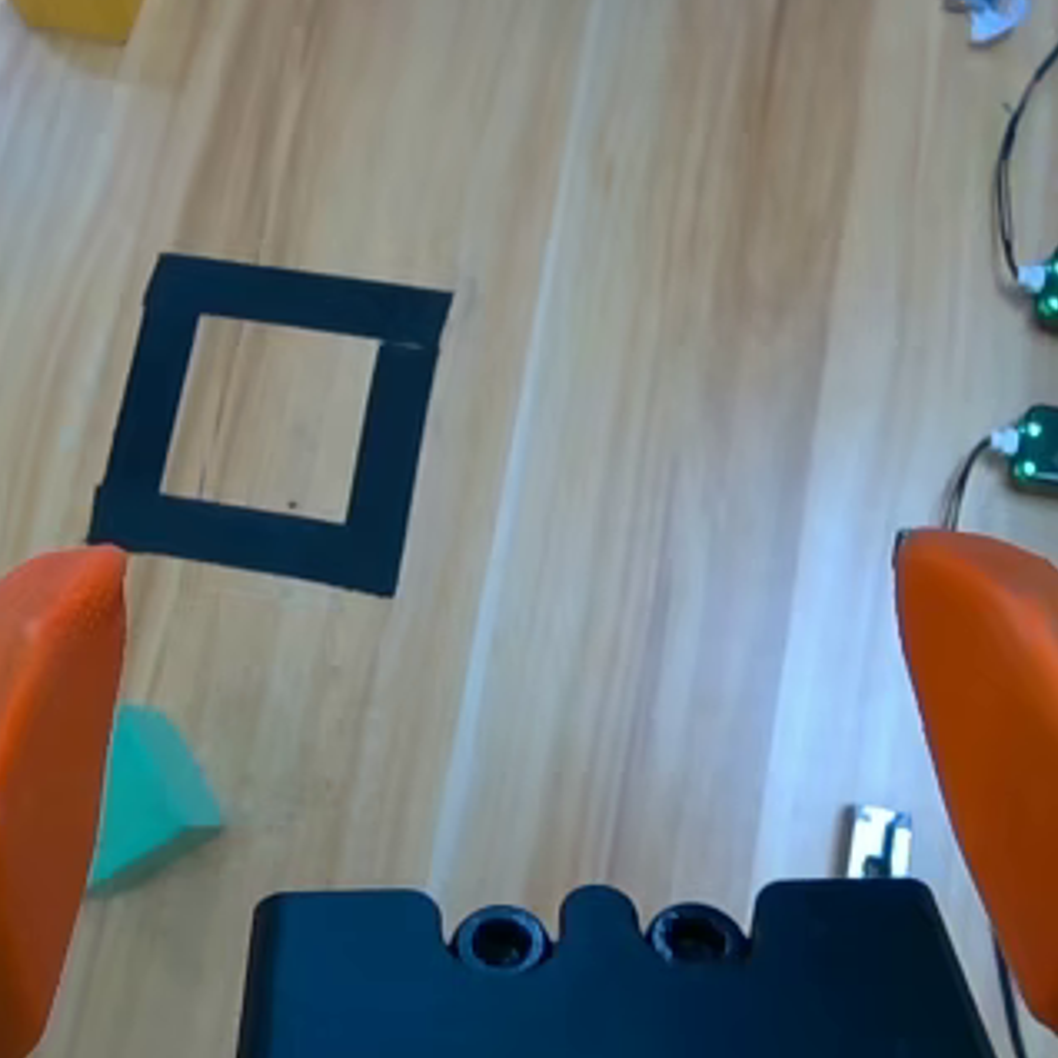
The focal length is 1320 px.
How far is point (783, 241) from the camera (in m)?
0.415
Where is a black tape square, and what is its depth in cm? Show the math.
Pixel: (354, 553)
Edge pixels: (241, 568), (297, 274)
Apparent size = sqrt((297 - 241)^2 + (568 - 274)^2) = 299 px
Physical size: about 10.0 cm
Distance = focal length * physical size / apparent size = 1320 * 10.0 / 299 = 44.1 cm
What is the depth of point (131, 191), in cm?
45.1
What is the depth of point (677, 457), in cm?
40.4
